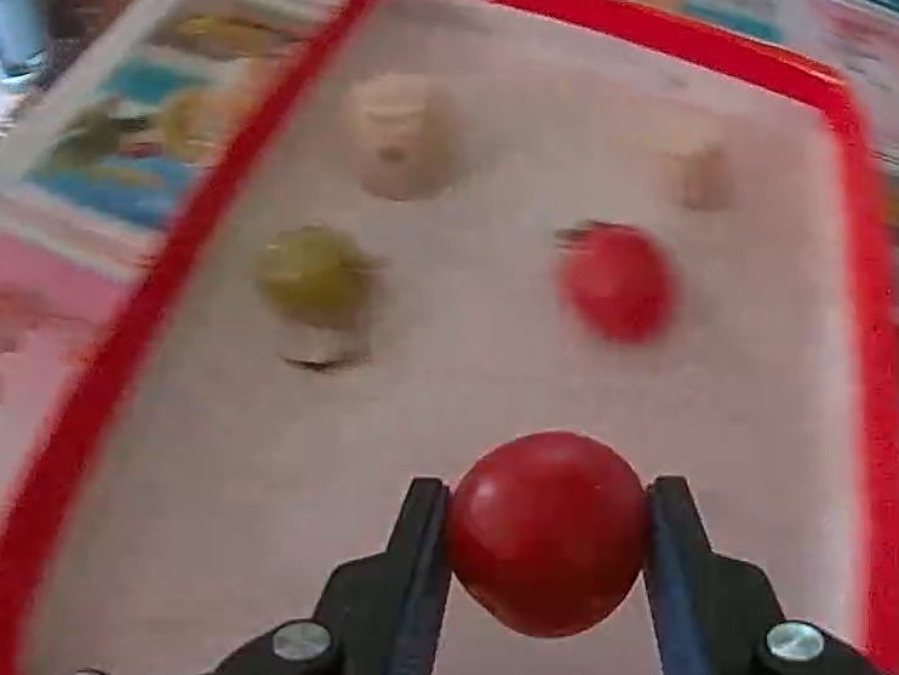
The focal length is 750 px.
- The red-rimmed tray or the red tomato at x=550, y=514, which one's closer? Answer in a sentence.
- Comparing the red tomato at x=550, y=514 with the red-rimmed tray, the nearer to the camera is the red tomato.
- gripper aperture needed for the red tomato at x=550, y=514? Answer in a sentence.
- A gripper closing on the red tomato at x=550, y=514 needs an opening of about 1.2 inches.
